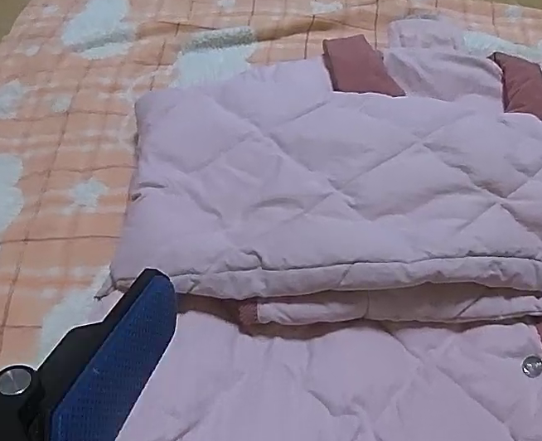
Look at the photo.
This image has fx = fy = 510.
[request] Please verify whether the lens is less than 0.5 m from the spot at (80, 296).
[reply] yes
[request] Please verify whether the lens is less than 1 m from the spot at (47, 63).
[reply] yes
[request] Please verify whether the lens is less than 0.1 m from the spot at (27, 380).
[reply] yes
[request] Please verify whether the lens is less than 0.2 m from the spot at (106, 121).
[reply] no
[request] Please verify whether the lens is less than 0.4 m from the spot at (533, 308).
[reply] yes
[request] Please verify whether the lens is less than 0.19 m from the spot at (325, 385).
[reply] no
